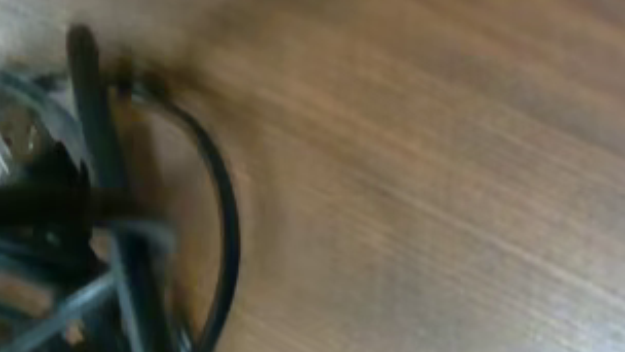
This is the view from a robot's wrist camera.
[request] Let me know whether the spot at pixel column 258, row 184 is farther from the camera than 21 cm.
[reply] No
[request] Depth-wise, the spot at pixel column 473, row 7 or the spot at pixel column 48, row 116: which comes first?
[reply] The spot at pixel column 473, row 7
[request] Could you estimate how far the spot at pixel column 377, row 190 is from the camera in cm? No need to be exact.
[reply] 14 cm
[request] The spot at pixel column 473, row 7 and the spot at pixel column 258, row 184: distance in cm? No need to be exact.
[reply] 5 cm
[request] How far apart are the spot at pixel column 560, row 198 and the spot at pixel column 48, row 116 in real space, point to point in cm? No need to be exact.
[reply] 11 cm
[request] I'd like the distance from the camera to the spot at pixel column 159, row 31. (Unit: cm) No need to be exact.
[reply] 13 cm
